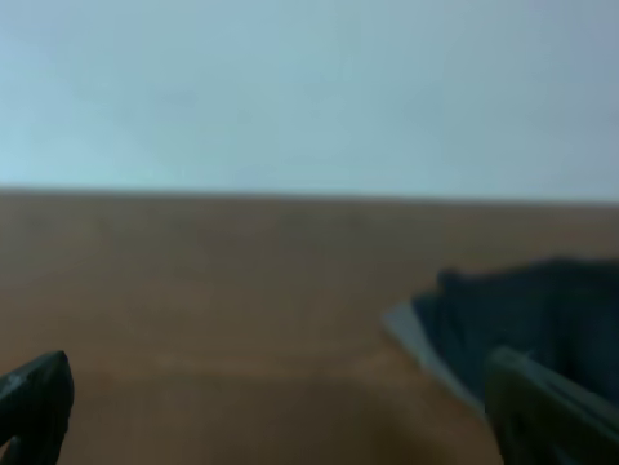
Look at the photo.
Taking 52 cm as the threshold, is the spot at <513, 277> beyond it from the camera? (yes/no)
no
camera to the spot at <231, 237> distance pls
47.5 cm
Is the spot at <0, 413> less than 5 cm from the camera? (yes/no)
no
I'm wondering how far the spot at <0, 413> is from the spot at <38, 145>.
60.5 cm
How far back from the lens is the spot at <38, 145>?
55.3 cm
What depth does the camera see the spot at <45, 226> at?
47.1 cm
